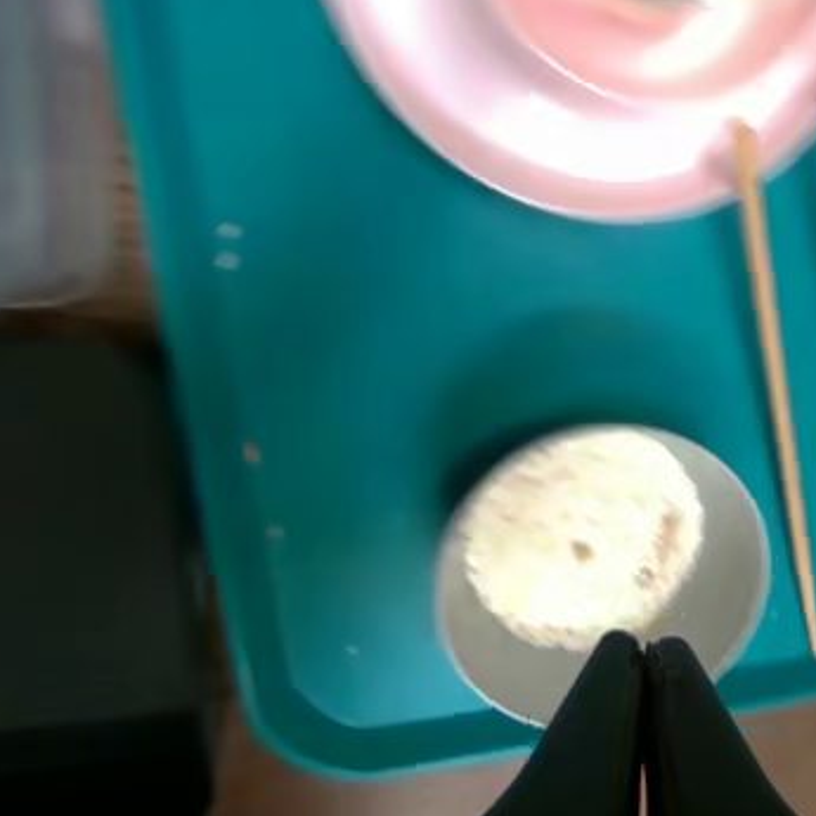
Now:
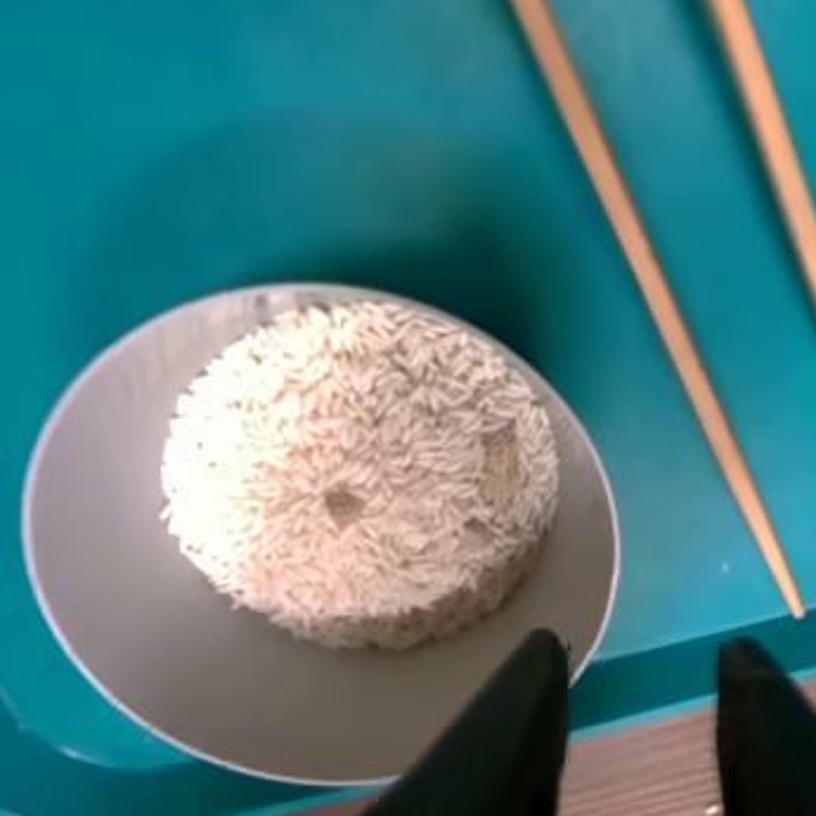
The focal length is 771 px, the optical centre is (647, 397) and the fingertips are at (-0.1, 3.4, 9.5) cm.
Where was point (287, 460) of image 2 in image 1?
[552, 519]
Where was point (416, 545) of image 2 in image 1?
[613, 583]
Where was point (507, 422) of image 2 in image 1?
[680, 511]
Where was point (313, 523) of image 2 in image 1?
[561, 562]
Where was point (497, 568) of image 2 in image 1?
[652, 604]
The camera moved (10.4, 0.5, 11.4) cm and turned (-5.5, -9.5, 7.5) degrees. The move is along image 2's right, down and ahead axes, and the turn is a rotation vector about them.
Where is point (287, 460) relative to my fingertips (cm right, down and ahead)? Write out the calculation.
Same point in image 1: (552, 519)
Lens distortion: small
Corrected for the turn = (552, 519) rotated by (5.5, 9.5, -7.5) degrees = (692, 446)
Disparity in x = 692 - 287 = 405 px
Pixels from centre = 692 - 647 = 45 px
Depth = (focal length · move right - pixels from centre · move ahead) / disparity = (771 · 10.4 - 45 · 11.4) / 405 = (8018.4 - 513) / 405 = 7505.4 / 405 = 18.5 cm
Right of the camera = (x - centre x) · depth / focal length = (287 - 647) · 18.5 / 771 = -8.6 cm
Down from the camera = (y - centre y) · depth / focal length = (460 - 397) · 18.5 / 771 = 1.5 cm
Offset = (right, down, depth) - fingertips = (-8.6, 1.5, 18.5) - (-0.1, 3.4, 9.5) = (-8.5, -1.9, 9.0) cm
Between the fingers? no
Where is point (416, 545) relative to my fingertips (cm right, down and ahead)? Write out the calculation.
Same point in image 1: (613, 583)
Lens distortion: small
Corrected for the turn = (613, 583) rotated by (5.5, 9.5, -7.5) degrees = (760, 502)
Disparity in x = 760 - 416 = 344 px
Pixels from centre = 760 - 647 = 113 px
Depth = (focal length · move right - pixels from centre · move ahead) / disparity = (771 · 10.4 - 113 · 11.4) / 344 = (8018.4 - 1288.2) / 344 = 6730.2 / 344 = 19.6 cm
Right of the camera = (x - centre x) · depth / focal length = (416 - 647) · 19.6 / 771 = -5.9 cm
Down from the camera = (y - centre y) · depth / focal length = (545 - 397) · 19.6 / 771 = 3.8 cm
Offset = (right, down, depth) - fingertips = (-5.9, 3.8, 19.6) - (-0.1, 3.4, 9.5) = (-5.8, 0.4, 10.1) cm
Between the fingers? no
